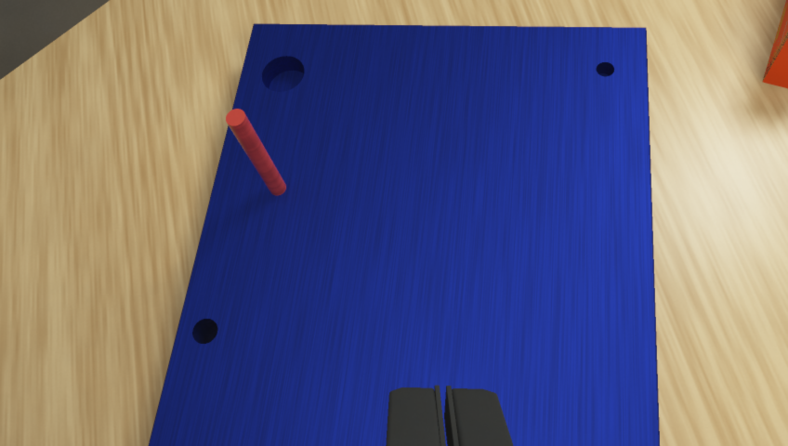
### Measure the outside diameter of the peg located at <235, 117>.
0.6 centimetres

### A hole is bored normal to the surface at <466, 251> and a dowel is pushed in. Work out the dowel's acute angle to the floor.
90 degrees

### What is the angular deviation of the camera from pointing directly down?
26 degrees

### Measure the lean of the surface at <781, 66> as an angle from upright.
0 degrees

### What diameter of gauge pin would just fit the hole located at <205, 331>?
0.8 centimetres

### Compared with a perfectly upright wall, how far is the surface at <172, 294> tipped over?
90 degrees

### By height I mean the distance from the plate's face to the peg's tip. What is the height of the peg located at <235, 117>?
4.4 centimetres

